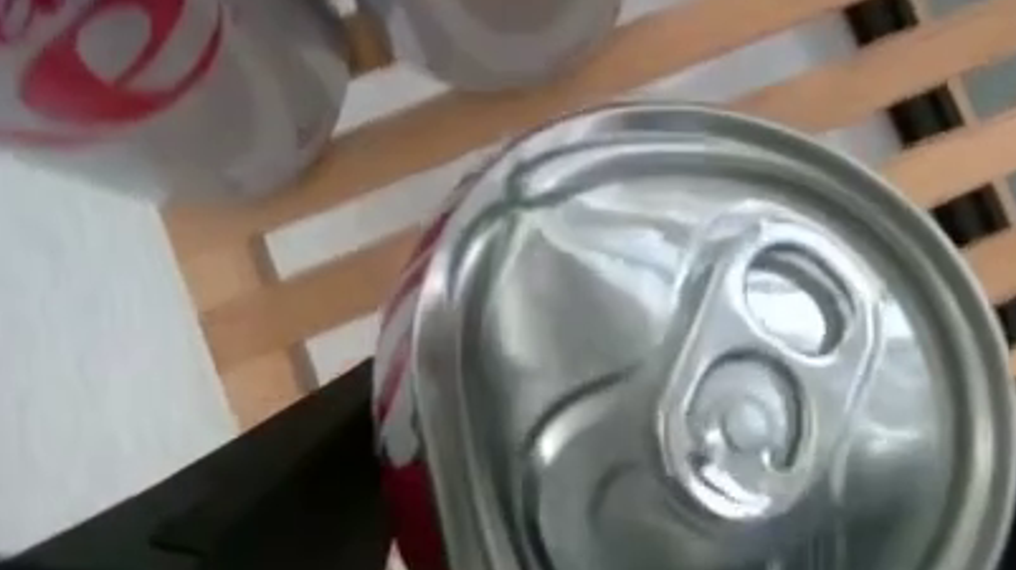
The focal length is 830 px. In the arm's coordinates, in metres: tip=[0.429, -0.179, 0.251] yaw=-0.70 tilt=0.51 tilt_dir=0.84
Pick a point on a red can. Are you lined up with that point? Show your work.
Red can: at (698, 404)
Spot straight below the gripper: (663, 402)
Error right in the picture ≈ -0.002 m
Error up in the picture ≈ 0.001 m
Picture right, in the arm's axes = (cos(yaw), sin(yaw)) = (cos(-0.70), sin(-0.70)) = (0.765, -0.644)
Picture up, in the arm's axes = (-sin(yaw), cos(yaw)) = (0.644, 0.765)
Move = error right * picture right + error up * picture up = -0.002 * (0.765, -0.644) + 0.001 * (0.644, 0.765) = (-0.001, 0.002) m
New position = tip + move = (0.429, -0.179) + (-0.001, 0.002) = (0.428, -0.177) m
Distance to move = sqrt((-0.001)^2 + 0.002^2) = 0.002 m
Lined up (within 0.02 m)? 0.002 < 0.02, so yes
